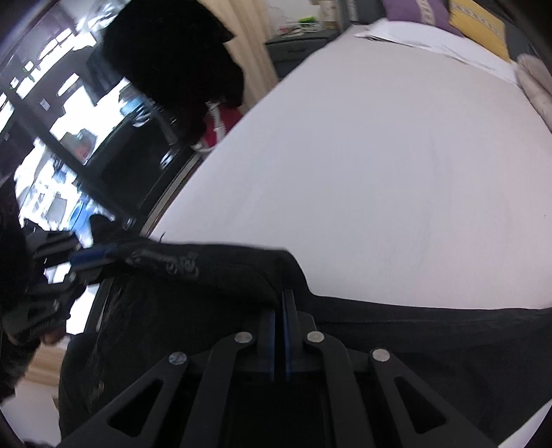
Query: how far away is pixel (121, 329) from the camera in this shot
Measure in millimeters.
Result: 192 millimeters
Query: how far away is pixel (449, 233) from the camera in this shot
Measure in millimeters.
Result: 179 millimeters
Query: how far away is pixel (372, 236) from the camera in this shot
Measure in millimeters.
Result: 205 millimeters
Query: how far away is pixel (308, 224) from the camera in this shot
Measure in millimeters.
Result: 234 millimeters
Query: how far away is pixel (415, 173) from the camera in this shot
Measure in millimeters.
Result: 229 millimeters
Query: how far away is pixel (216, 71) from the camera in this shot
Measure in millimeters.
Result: 875 millimeters
